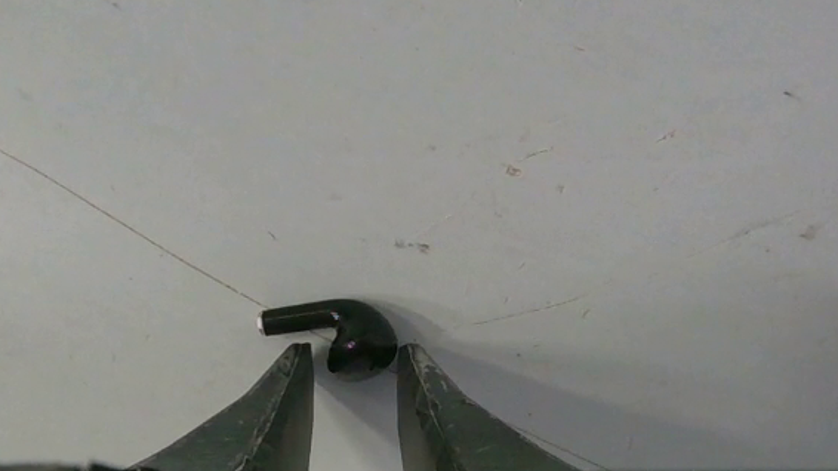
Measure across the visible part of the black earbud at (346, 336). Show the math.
Real size ≈ 2.7 cm
Endpoints: (290, 305), (391, 362)
Size in pixels = √((391 - 290)² + (362 - 305)²) = 116 px
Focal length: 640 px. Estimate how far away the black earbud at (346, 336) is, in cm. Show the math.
Depth = focal length × real size / size in pixels = 640 × 2.7 / 116 = 14.9 cm
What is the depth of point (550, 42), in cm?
12.5
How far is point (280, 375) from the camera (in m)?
0.12
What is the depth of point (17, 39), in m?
0.13
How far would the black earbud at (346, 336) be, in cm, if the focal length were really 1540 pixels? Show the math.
Depth = focal length × real size / size in pixels = 1540 × 2.7 / 116 = 35.8 cm
